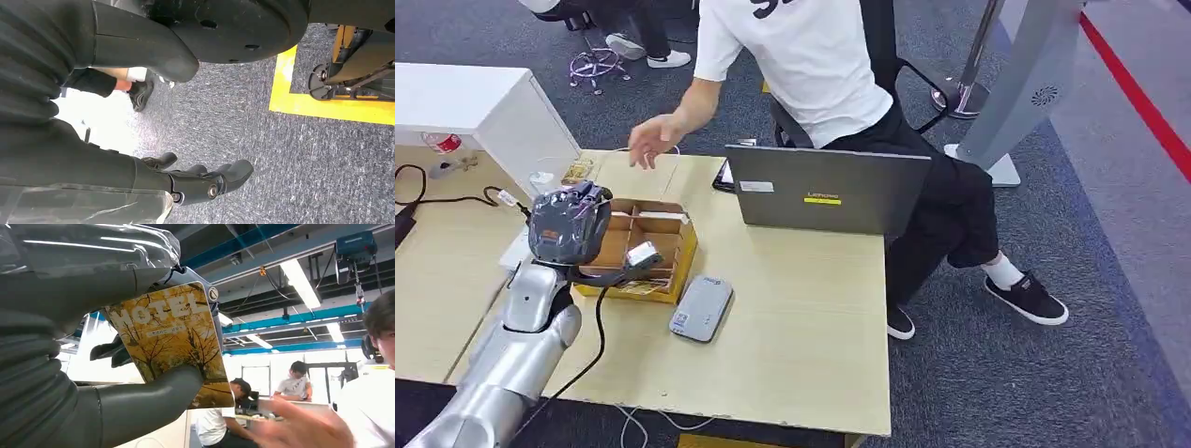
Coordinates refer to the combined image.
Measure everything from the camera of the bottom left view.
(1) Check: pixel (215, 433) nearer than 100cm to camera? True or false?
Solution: false
